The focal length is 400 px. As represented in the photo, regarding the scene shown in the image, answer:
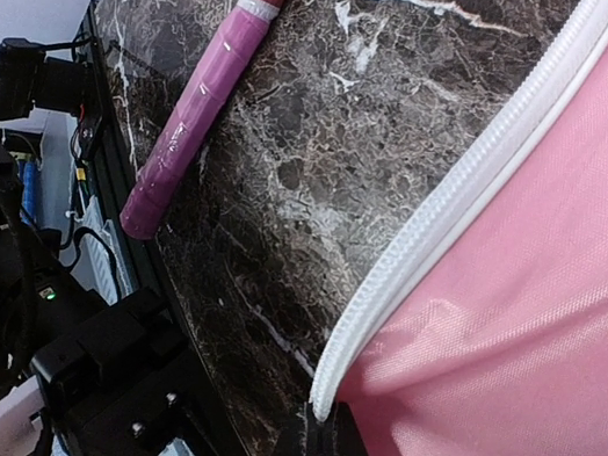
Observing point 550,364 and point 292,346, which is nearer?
point 550,364

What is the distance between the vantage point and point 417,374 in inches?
4.23

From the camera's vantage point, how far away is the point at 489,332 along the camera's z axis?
0.099 meters

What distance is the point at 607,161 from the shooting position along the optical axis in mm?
82

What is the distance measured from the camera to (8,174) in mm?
186

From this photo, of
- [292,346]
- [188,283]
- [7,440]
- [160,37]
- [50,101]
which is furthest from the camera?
[50,101]

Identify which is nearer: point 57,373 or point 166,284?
point 57,373

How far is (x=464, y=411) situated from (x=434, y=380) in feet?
0.046

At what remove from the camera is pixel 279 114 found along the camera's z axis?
0.198 meters

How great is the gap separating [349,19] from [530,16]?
85 mm

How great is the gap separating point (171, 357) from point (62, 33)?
629 mm

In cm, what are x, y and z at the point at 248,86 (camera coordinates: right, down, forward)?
(-3.2, -8.0, 21.6)

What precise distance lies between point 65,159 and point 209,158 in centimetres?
36.9

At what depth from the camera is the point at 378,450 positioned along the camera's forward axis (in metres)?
0.114

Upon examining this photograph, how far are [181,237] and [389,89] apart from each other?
0.168 meters

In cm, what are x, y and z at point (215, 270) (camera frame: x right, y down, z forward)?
(-5.3, 2.5, 23.1)

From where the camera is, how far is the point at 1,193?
176 millimetres

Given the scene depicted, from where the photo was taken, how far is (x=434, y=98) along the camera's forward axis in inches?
5.58

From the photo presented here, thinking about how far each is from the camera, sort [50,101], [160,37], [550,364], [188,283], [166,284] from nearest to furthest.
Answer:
[550,364] → [188,283] → [166,284] → [160,37] → [50,101]

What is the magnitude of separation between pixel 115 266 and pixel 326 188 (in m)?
0.244

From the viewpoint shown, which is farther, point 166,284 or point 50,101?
point 50,101

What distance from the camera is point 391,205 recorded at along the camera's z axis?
15.4cm

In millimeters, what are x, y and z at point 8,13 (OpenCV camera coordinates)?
(-473, -334, 447)
